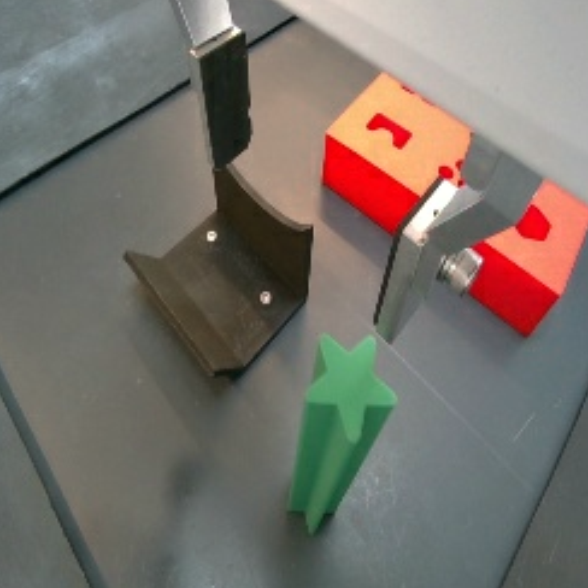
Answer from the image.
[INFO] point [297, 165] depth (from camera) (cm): 42.3
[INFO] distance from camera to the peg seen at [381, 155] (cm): 35.8
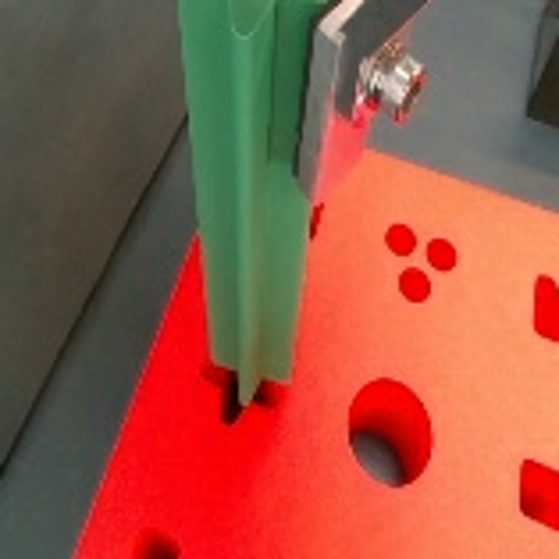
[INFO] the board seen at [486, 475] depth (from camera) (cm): 24.0
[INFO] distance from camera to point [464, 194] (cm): 29.5
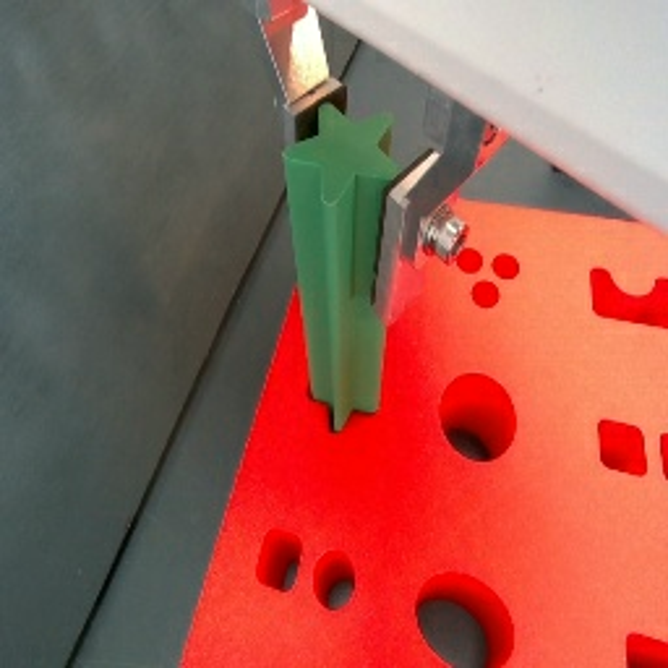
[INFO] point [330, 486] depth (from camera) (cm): 19.0
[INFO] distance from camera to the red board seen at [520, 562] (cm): 15.9
